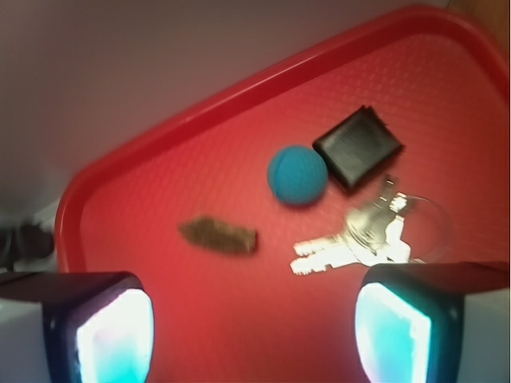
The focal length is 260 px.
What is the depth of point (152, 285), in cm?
21.3
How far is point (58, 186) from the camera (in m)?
0.242
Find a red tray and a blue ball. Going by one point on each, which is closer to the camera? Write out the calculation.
Red tray: pixel (238, 318), depth ≈ 19.1 cm
Blue ball: pixel (297, 171), depth ≈ 17.1 cm
Depths: 17.1 < 19.1
Closer: blue ball
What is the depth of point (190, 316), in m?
0.200
